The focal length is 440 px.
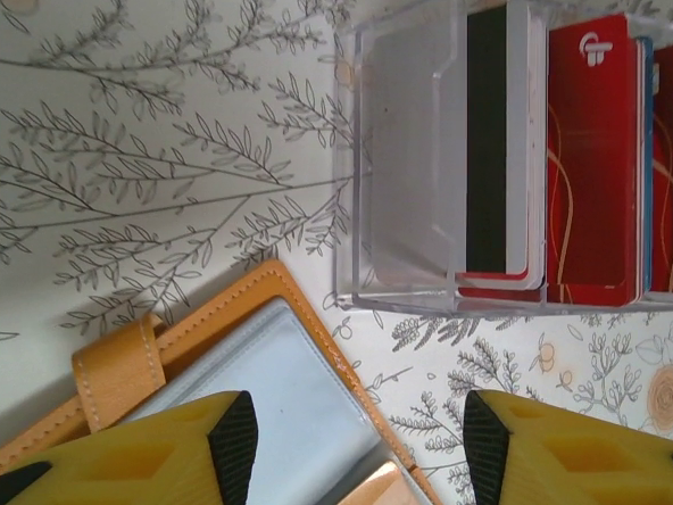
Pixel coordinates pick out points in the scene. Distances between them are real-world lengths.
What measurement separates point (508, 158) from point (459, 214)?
0.90 inches

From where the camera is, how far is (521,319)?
0.205 meters

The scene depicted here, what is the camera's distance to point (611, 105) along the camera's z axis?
0.434 ft

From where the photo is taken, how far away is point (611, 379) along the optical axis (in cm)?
23.2

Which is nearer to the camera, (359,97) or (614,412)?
(359,97)

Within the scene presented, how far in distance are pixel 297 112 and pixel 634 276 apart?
0.406ft

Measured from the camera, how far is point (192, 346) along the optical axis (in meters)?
0.139

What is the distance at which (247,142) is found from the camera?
0.153 meters

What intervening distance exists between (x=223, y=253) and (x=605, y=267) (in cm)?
12.3

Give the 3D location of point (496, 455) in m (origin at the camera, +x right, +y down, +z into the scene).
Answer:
(0.027, 0.034, 0.074)

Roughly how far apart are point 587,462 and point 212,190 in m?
0.126

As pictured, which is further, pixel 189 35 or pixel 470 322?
pixel 470 322

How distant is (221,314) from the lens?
0.144 meters

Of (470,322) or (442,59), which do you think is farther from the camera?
(470,322)

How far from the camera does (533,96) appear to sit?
13.4 cm

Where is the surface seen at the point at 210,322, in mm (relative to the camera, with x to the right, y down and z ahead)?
(-40, 22, 142)

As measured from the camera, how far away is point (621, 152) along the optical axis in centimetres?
13.1
